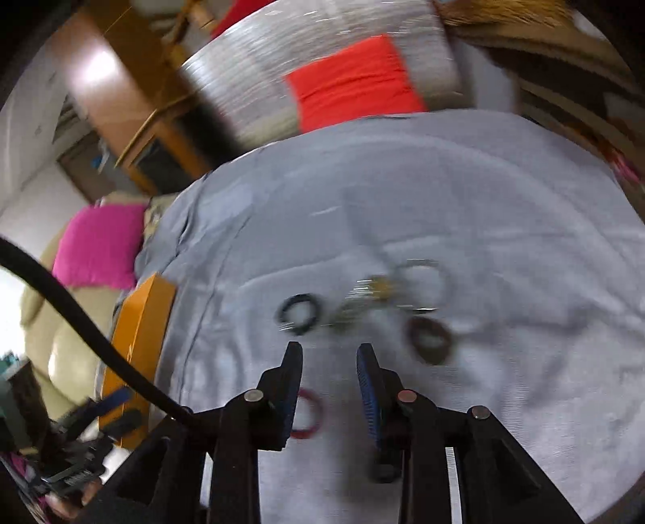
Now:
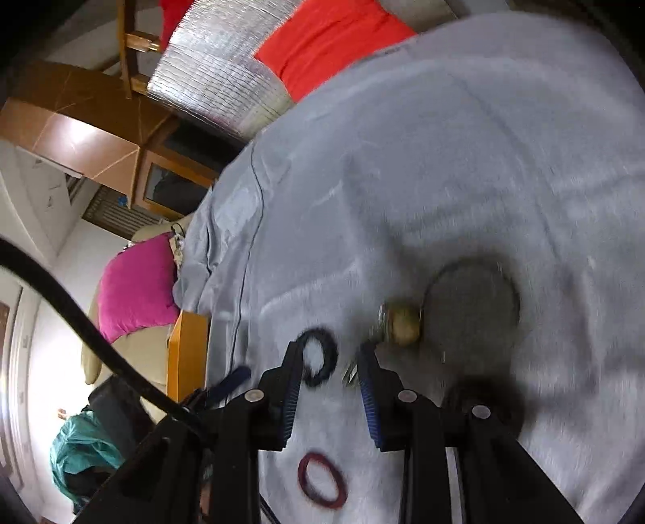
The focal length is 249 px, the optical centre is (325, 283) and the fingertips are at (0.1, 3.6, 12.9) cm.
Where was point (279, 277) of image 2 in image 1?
[267, 261]
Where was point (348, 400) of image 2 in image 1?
[326, 343]
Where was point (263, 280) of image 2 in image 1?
[250, 261]
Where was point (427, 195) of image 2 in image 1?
[402, 224]
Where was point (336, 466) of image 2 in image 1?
[315, 396]
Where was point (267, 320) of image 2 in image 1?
[248, 292]
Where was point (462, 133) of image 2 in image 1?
[432, 192]
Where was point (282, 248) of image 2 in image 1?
[274, 241]
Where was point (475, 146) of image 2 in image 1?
[439, 202]
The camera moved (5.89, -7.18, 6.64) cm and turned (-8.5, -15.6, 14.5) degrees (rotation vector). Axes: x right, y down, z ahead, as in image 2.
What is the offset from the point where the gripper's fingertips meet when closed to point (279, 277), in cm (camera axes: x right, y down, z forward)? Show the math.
Match in image 1: (267, 261)
Lens distortion: small
With the camera's turn undone = (267, 261) rotated by (8.5, 15.6, -14.5) degrees = (326, 231)
Disparity in x = 326 − 279 = 47 px
Pixels from centre = 326 − 325 = 1 px
Depth = (focal length × move right − pixels from centre × move ahead) ÷ disparity = (249 × 5.89 − 1 × 6.64) ÷ 47 = (1466.61 − 6.64) ÷ 47 = 1459.97 ÷ 47 = 31.1 cm
Right of the camera ≈ -5.9 cm
Down from the camera ≈ -0.8 cm
From the fingertips = (right, down, depth) − fingertips = (-5.9, -0.8, 31.1) − (0.1, 3.6, 12.9) = (-6.0, -4.4, 18.2) cm
Between the fingers? no
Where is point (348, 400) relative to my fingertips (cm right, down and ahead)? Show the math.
Match in image 1: (326, 343)
Lens distortion: too large to triangulate
Depth ≈ 16.6 cm
Right of the camera ≈ 1.6 cm
Down from the camera ≈ 8.5 cm
From the fingertips = (right, down, depth) − fingertips = (1.6, 8.5, 16.6) − (0.1, 3.6, 12.9) = (1.5, 4.9, 3.7) cm
Between the fingers? no
